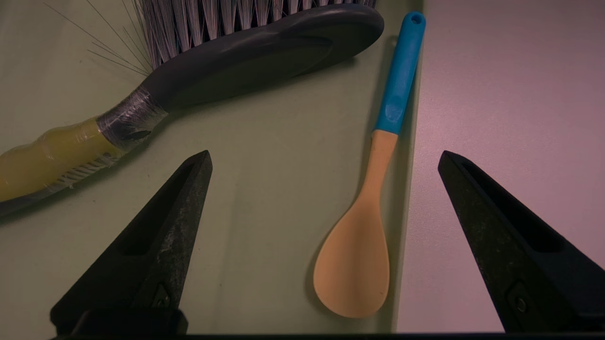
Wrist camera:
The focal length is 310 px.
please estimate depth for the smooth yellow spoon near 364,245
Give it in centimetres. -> 17.4
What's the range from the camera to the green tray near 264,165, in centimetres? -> 18.6
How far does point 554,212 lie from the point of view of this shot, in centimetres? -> 18.7
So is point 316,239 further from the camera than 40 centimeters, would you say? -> No.
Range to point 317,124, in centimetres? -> 19.1
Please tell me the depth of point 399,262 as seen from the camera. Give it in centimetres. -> 17.7
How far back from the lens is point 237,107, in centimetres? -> 19.1
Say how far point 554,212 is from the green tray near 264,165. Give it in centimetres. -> 18.2
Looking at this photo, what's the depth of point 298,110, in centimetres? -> 19.2
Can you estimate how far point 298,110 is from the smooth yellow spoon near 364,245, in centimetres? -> 9.1
